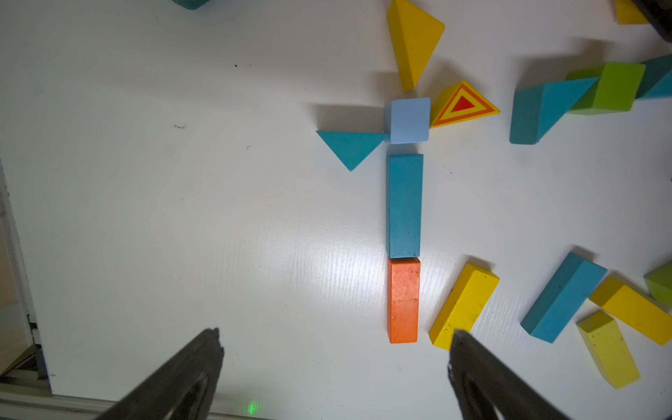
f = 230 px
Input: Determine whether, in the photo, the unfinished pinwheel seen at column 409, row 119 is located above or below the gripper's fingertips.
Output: Above.
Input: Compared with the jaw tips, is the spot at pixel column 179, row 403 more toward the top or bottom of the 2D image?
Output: Bottom.
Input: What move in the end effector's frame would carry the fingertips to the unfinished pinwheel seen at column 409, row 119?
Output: Right: 0.056 metres; up: 0.064 metres; forward: 0.126 metres.
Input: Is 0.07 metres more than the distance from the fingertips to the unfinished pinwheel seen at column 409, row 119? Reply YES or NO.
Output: NO.
